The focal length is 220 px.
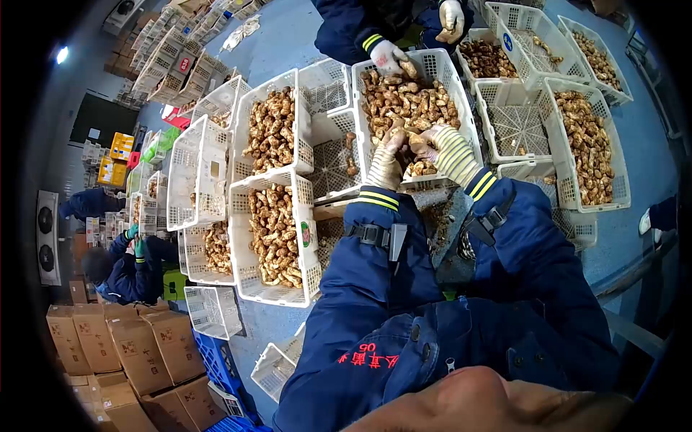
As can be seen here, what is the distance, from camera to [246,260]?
84.5 centimetres

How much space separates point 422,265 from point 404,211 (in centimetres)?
12.6

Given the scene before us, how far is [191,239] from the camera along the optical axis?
1.004 metres

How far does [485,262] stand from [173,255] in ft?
6.898

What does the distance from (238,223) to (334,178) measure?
483mm

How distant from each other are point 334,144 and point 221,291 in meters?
1.154

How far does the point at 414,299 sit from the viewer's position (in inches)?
17.26

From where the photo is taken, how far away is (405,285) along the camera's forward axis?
42.2cm

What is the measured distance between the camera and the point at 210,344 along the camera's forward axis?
1172mm

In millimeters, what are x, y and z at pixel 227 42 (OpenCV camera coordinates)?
(-1479, -1944, 1588)

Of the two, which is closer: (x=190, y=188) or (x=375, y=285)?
(x=375, y=285)

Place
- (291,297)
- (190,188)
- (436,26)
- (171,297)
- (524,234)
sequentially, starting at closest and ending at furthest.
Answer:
(524,234) → (436,26) → (291,297) → (190,188) → (171,297)

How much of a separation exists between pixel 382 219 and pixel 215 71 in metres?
1.681

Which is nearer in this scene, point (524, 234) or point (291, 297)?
point (524, 234)

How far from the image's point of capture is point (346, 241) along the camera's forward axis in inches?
15.30

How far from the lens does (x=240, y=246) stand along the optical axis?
32.75 inches

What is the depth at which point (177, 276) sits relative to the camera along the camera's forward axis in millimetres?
1235

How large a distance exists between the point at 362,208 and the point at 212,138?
80.5cm

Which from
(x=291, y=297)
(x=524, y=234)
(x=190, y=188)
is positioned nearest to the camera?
(x=524, y=234)

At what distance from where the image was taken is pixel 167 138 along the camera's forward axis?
1.747 metres

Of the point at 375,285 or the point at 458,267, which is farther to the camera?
the point at 458,267

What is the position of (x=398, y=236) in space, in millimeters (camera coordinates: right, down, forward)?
(70, 40, 379)

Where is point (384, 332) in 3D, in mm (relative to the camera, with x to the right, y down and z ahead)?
(33, 153, 252)
